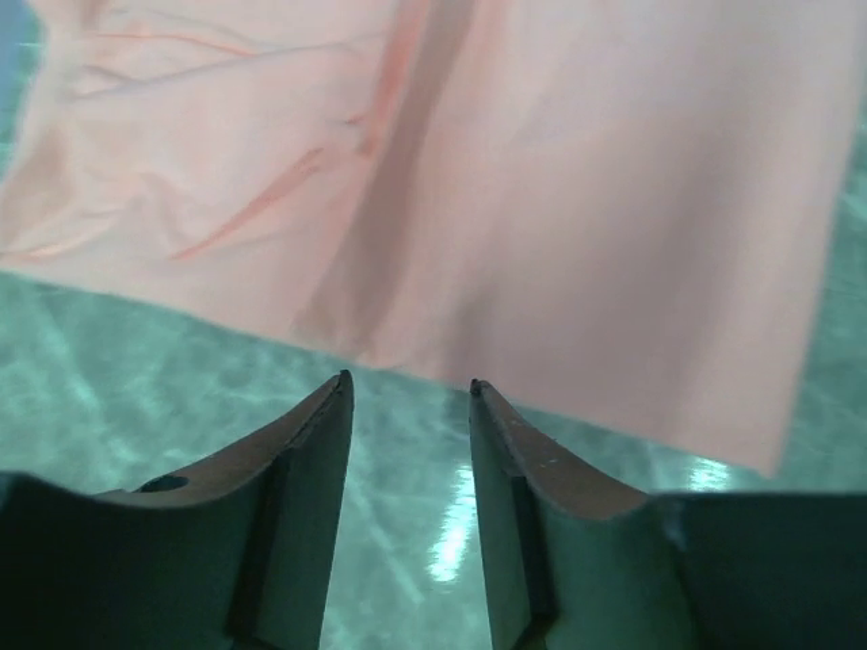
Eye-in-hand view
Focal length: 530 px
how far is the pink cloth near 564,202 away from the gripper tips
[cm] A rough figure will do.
15
